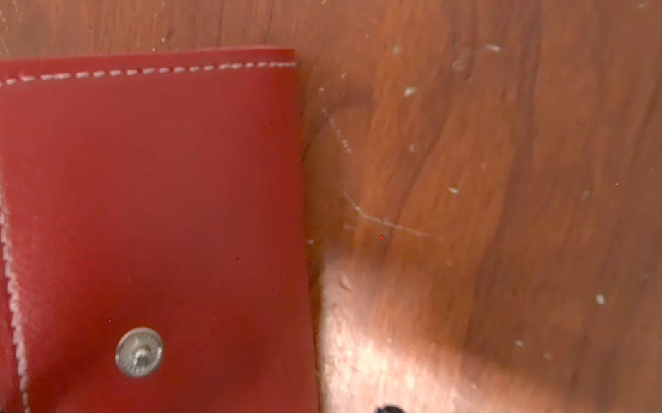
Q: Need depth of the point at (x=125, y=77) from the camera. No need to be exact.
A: 8 centimeters.
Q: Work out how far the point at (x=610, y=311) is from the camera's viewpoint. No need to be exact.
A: 12 centimeters.
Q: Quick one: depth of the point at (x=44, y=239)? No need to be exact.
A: 7 centimeters.
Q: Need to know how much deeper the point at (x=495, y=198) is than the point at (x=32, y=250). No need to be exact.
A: 5 centimeters.
